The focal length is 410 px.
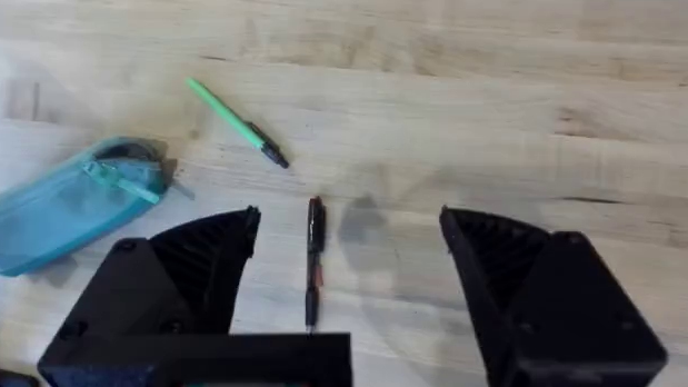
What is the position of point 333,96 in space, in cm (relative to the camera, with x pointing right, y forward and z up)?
(-1.0, 41.8, 10.1)

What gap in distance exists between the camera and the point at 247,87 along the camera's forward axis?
0.43m

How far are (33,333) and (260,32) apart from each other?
428 millimetres

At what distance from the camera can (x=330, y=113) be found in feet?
1.37

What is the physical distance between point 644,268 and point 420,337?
0.21m

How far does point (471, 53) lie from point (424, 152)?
0.354 feet

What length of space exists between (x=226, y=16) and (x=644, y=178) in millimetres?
447

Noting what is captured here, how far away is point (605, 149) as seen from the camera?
37.8 centimetres

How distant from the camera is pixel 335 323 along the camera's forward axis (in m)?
0.42

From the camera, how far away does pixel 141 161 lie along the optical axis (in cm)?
39.7

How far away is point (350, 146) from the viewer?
0.41 meters

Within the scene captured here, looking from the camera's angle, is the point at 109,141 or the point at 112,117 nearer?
the point at 109,141

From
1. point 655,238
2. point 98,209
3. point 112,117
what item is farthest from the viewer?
point 112,117

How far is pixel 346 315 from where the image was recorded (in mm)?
414

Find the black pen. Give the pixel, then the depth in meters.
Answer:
[313, 258], 0.414 meters

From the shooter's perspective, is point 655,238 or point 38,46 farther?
point 38,46

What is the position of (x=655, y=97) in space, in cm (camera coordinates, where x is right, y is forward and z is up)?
(28.7, 37.2, 8.9)

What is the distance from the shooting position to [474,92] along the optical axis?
15.62 inches
